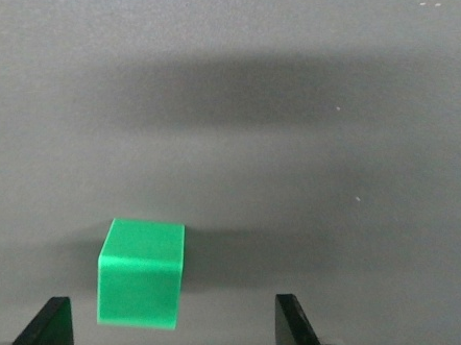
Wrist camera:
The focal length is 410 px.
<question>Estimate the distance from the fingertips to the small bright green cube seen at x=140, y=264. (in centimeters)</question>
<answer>Approx. 2.9 cm.</answer>
